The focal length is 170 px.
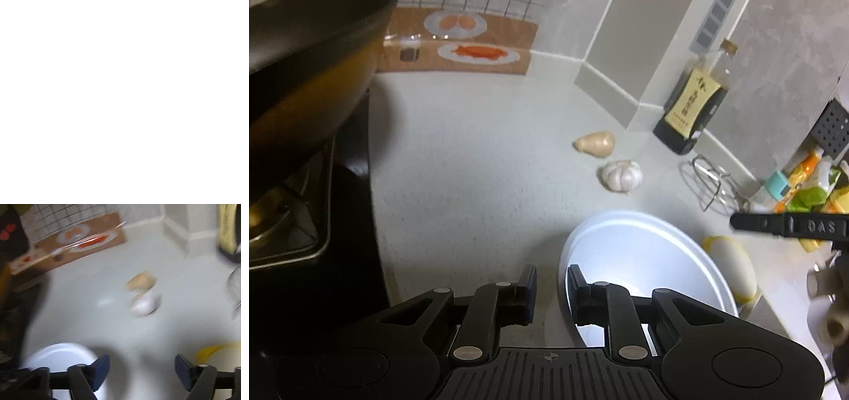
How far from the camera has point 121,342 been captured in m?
0.307

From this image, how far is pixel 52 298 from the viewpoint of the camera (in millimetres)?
479

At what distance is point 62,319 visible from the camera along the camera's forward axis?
15.85 inches

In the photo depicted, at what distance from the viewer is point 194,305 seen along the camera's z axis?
12.50 inches

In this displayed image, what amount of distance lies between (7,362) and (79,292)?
26.5cm

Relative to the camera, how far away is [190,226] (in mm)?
380

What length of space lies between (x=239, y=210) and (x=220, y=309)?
0.223 metres

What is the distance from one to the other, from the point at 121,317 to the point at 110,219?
0.347m

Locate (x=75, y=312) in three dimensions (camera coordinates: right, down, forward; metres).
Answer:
(-0.110, 0.024, 0.405)

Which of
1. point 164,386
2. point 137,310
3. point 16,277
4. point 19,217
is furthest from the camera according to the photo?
point 16,277

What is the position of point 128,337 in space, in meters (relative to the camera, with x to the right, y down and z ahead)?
(0.014, 0.065, 0.310)

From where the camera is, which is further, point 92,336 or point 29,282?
point 29,282

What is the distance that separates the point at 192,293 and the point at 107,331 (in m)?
0.193

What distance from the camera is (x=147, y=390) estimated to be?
0.231 meters

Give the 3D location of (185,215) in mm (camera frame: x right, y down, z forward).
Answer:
(159, -226, 377)

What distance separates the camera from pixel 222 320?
10.74 inches

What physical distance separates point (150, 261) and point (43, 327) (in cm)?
33.3

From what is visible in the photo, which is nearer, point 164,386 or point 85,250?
point 164,386

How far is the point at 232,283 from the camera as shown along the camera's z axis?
0.325 meters

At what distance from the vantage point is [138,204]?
0.499 meters

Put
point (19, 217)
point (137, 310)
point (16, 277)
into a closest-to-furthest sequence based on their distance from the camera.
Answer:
point (137, 310) → point (19, 217) → point (16, 277)

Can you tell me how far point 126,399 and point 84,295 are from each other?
11.15 inches
